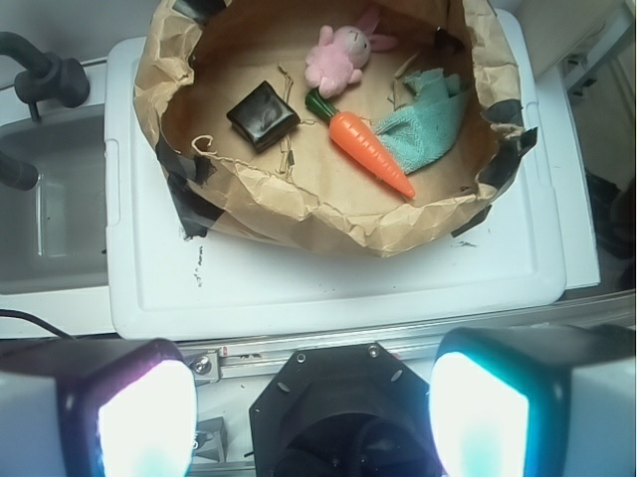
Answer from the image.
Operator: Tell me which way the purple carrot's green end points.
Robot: The carrot is orange, not purple, and its green end points toward the upper left.
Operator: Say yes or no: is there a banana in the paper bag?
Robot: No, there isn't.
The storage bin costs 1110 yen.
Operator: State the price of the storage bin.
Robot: 1110 yen
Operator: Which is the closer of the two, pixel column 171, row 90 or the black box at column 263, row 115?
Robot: pixel column 171, row 90
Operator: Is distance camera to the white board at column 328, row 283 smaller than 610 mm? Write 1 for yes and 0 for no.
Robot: 1
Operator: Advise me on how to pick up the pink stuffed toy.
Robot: Grip it gently around its soft body and lift it straight up out of the bag.
